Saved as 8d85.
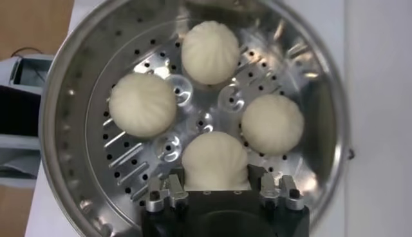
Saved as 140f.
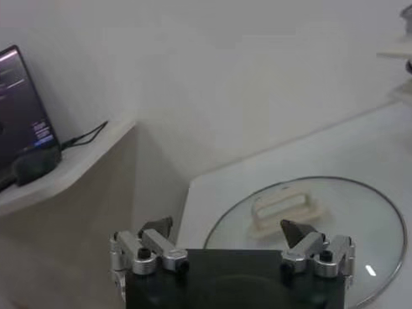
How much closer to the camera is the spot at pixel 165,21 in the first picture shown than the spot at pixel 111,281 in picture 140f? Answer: 60.6 cm
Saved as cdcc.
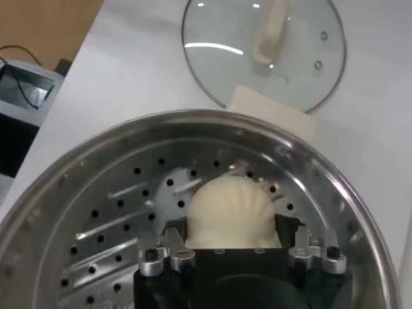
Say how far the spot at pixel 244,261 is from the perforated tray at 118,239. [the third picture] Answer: 14.8 cm
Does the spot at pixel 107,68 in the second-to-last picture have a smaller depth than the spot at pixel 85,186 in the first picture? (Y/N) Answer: N
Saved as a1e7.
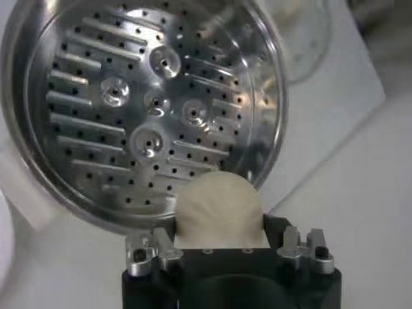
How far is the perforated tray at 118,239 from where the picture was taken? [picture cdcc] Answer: 25.7 cm
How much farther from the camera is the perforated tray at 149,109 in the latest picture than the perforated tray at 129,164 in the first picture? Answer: 9.0 cm
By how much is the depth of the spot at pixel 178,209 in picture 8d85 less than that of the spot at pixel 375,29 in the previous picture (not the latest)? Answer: 33.0 cm
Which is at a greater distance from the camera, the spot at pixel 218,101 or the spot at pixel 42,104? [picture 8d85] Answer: the spot at pixel 218,101
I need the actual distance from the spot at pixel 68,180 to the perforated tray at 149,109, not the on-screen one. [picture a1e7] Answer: 12.5 cm
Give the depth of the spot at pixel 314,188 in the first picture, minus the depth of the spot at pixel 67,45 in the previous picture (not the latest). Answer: -96.3 cm
